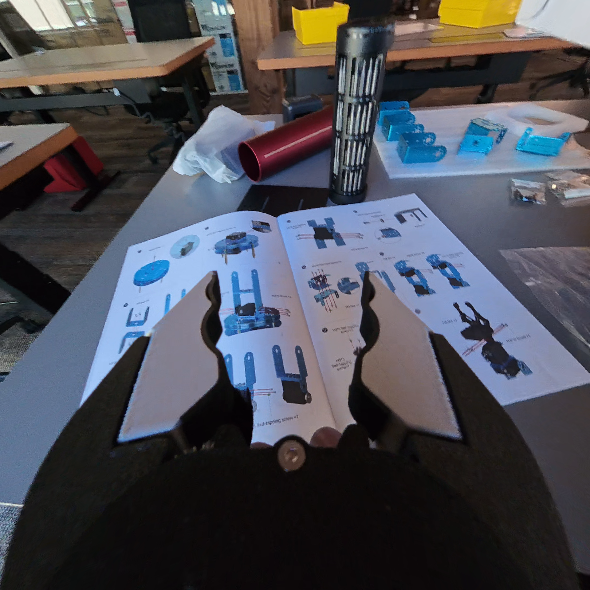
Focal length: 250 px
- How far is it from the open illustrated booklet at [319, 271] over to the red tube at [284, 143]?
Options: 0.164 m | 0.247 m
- 0.247 m
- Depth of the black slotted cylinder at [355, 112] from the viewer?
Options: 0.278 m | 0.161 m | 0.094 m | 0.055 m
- 0.278 m
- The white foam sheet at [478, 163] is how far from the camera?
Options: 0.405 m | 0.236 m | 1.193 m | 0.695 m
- 0.405 m
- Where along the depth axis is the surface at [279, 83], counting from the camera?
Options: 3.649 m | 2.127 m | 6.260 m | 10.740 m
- 2.127 m
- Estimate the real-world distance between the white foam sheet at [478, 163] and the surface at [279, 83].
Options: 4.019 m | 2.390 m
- 2.390 m
